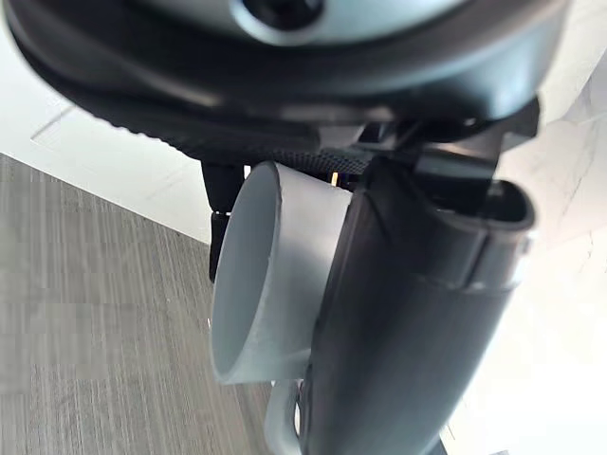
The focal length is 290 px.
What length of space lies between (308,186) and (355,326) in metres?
0.052

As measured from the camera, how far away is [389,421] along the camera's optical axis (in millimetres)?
64

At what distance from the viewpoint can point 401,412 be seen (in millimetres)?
63

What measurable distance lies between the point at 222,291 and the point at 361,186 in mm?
106

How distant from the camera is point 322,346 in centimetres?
7.4

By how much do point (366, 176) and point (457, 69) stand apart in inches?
0.99

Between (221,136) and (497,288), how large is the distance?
63 mm

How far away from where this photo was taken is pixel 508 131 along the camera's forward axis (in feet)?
0.212

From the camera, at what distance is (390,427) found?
0.065 m

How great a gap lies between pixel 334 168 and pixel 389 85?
0.053 m

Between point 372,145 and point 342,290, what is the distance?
1.29 inches

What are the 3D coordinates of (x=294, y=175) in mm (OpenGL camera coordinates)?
(-8, 22, -99)

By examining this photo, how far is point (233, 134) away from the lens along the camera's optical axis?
0.201 ft

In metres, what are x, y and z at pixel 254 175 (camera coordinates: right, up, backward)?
(-0.025, 0.026, -0.118)

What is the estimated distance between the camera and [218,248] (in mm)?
163

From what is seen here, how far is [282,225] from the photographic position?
8.4 centimetres

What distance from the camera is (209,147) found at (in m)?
0.104

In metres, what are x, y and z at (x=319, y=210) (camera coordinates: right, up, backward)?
(0.001, 0.009, -0.092)
